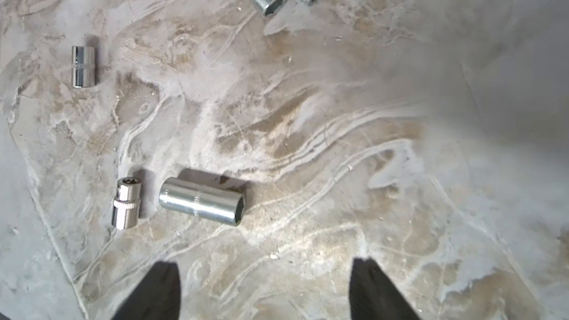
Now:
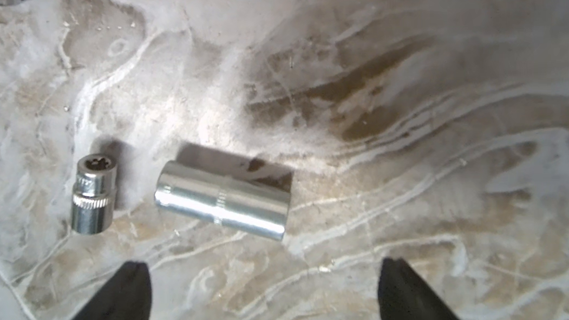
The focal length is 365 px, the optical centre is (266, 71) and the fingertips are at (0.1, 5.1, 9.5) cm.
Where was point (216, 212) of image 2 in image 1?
[194, 206]
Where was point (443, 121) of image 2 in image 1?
[333, 139]
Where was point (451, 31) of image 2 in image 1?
[327, 82]
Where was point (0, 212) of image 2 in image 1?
[71, 225]
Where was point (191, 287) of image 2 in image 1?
[187, 277]
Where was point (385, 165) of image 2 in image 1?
[302, 173]
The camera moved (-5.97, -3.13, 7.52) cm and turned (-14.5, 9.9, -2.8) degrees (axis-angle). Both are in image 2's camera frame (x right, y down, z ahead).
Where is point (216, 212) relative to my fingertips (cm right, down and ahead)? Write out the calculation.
Same point in image 1: (194, 206)
Lens distortion: small
With the camera's turn undone = (194, 206) rotated by (14.5, -9.9, 2.8) degrees = (127, 107)
Shift in y = 107 - 212 = -105 px
Pixels from centre = 107 - 71 = 36 px
Depth = (focal length * move down - pixels from centre * move ahead) / shift = (365 * (-3.13) - 36 * 7.52) / (-105) = (-1142.45 - 270.72) / (-105) = -1413.17 / (-105) = 13.5 cm
Right of the camera: about -1.8 cm
Down from the camera: about 4.8 cm
Offset = (right, down, depth) - fingertips = (-1.8, 4.8, 13.5) - (0.1, 5.1, 9.5) = (-1.9, -0.3, 4.0) cm
Between the fingers? no
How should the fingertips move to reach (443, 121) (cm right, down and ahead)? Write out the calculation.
Same point in image 1: (333, 139)
Lens distortion: small
With the camera's turn undone = (333, 139) rotated by (14.5, -9.9, 2.8) degrees = (267, 47)
Shift in x = 267 - 443 = -176 px
Pixels from centre = 267 - 266 = 1 px
Depth = (focal length * move right - pixels from centre * move ahead) / shift = (365 * (-5.97) - 1 * 7.52) / (-176) = (-2179.05 - 7.52) / (-176) = -2186.57 / (-176) = 12.4 cm
Right of the camera = (x - centre x) * depth / focal length = (443 - 266) * 12.4 / 365 = 6.0 cm
Down from the camera = (y - centre y) * depth / focal length = (121 - 71) * 12.4 / 365 = 1.7 cm
Offset = (right, down, depth) - fingertips = (6.0, 1.7, 12.4) - (0.1, 5.1, 9.5) = (5.9, -3.4, 2.9) cm
Between the fingers? no
